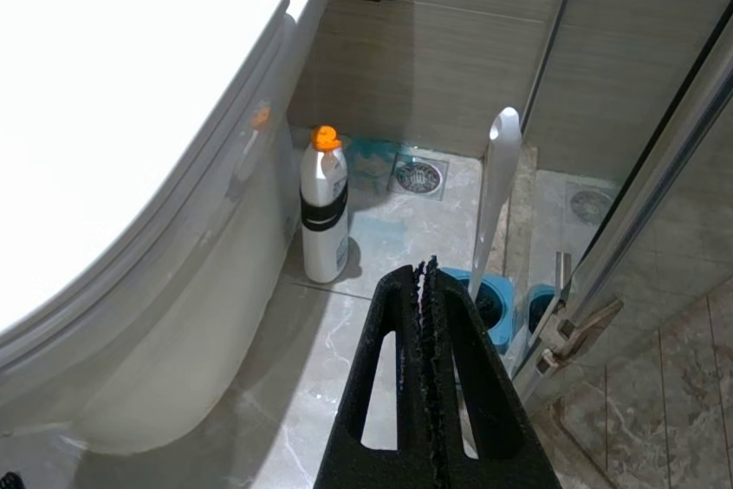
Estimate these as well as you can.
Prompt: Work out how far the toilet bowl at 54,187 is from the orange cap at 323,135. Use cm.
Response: 32.4

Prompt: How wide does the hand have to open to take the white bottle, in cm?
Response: 5.6

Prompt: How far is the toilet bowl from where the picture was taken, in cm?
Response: 37.9

